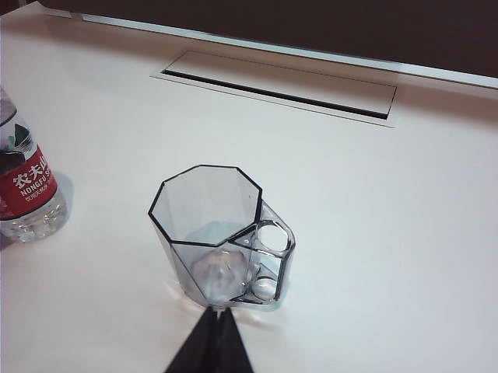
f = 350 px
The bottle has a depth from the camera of 33.7 cm.
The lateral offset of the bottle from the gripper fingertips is 20.3 cm to the left.
